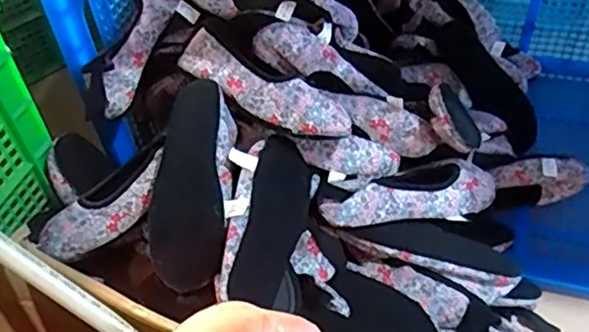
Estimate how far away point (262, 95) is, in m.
0.76
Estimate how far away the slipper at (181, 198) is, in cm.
72.1
